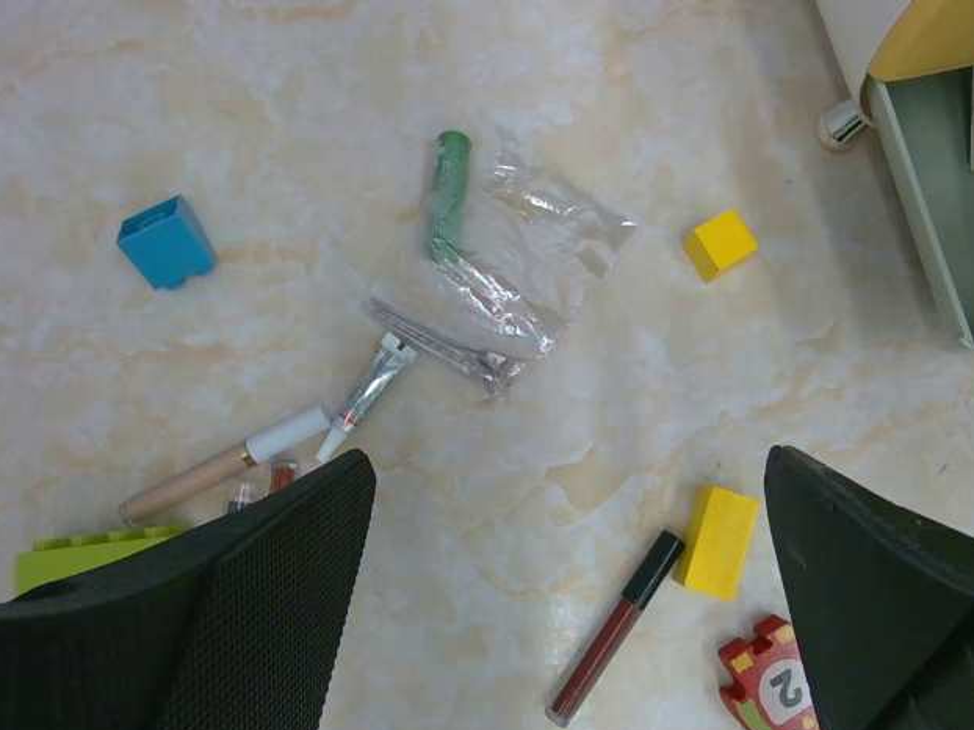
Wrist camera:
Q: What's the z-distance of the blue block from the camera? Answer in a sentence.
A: From the lens, the blue block is about 0.323m away.
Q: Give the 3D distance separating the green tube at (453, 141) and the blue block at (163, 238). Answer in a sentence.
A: The vector from the green tube at (453, 141) to the blue block at (163, 238) has a length of 0.149m.
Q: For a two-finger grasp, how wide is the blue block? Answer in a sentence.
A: The blue block is roughly 0.035m across.
